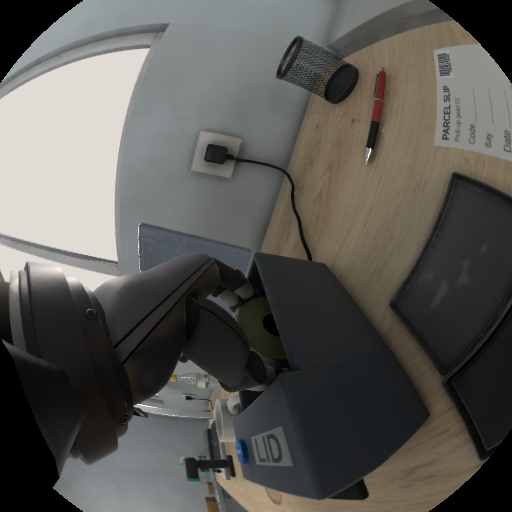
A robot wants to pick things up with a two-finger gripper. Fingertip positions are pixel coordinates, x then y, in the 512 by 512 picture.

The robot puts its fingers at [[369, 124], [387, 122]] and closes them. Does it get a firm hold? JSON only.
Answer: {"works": true}

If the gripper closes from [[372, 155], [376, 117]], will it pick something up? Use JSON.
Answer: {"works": false, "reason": "too_narrow"}

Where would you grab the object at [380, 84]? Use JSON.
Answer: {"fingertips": [[370, 113], [390, 109]]}

